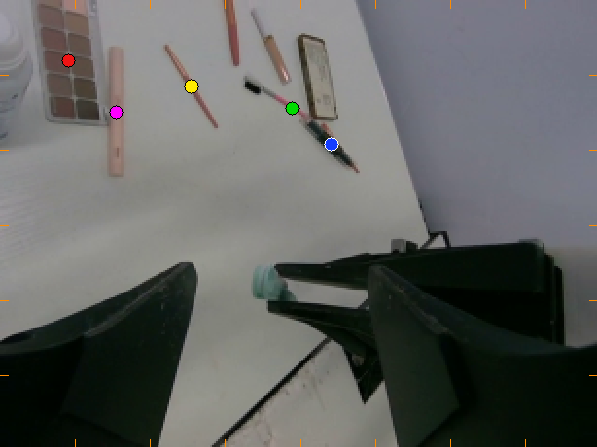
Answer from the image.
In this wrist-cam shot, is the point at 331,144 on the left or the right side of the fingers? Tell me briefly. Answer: Right.
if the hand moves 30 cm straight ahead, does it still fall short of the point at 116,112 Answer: no
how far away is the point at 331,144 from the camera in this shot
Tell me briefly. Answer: Estimated at 56.2 cm.
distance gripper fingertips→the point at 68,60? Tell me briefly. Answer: About 32.2 cm straight-line.
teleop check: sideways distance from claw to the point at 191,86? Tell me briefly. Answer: 11.5 cm left, more or less.
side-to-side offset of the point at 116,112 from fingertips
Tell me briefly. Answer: Around 17.0 cm left.
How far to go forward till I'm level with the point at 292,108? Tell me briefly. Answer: Roughly 38.6 cm.
